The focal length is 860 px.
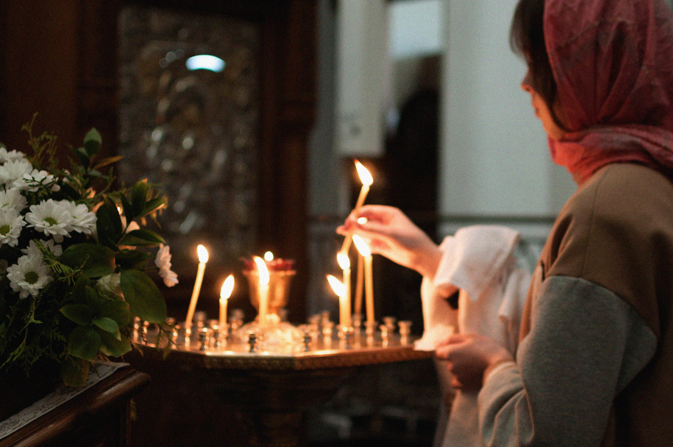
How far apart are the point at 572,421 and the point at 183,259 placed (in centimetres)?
265

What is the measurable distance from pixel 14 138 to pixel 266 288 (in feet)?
5.64

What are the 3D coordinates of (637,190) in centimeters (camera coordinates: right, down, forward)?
(49, -5, 140)

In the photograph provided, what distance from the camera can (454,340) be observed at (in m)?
1.78

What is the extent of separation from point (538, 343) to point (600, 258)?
0.54 ft

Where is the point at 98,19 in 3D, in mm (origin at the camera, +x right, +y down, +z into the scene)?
(-948, -812, 3442)

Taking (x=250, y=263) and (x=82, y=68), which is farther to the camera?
(x=82, y=68)

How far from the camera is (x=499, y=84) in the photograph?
655cm

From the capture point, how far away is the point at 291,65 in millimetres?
3936

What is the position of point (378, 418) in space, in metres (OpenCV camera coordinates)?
(0.26, 1.21, 5.32)

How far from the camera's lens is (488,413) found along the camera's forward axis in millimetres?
1492

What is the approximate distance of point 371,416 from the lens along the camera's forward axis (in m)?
5.53

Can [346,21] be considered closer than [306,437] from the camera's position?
No

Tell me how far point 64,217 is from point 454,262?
916 millimetres

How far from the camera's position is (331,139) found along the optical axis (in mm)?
7978

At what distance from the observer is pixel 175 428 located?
3588 millimetres

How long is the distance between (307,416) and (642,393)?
3017 millimetres

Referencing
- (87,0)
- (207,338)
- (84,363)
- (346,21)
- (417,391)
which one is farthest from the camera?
(346,21)

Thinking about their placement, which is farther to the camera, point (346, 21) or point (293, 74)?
point (346, 21)

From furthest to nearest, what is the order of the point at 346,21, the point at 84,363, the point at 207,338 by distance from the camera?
the point at 346,21 > the point at 207,338 > the point at 84,363

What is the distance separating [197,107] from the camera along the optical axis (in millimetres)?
3860

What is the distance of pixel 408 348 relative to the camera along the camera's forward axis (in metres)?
1.90

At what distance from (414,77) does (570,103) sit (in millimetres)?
7544
